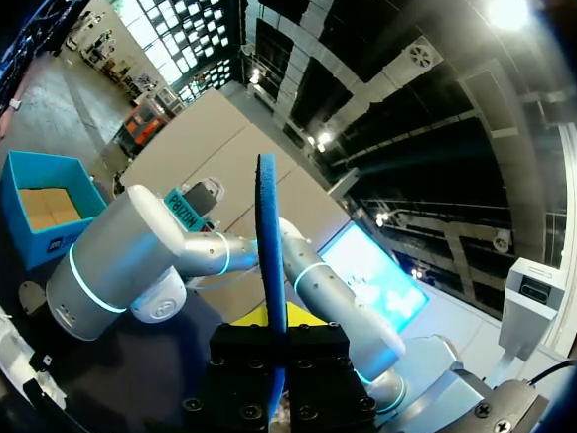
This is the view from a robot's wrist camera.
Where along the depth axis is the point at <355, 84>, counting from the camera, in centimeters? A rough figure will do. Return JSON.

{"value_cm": 467}

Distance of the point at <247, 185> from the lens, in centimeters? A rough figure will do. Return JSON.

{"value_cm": 218}

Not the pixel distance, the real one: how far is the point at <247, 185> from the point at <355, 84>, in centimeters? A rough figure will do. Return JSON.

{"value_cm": 465}

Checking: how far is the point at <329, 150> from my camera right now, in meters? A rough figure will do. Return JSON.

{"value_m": 8.14}

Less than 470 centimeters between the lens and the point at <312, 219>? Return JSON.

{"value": true}

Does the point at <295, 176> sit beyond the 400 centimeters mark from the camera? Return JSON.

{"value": false}

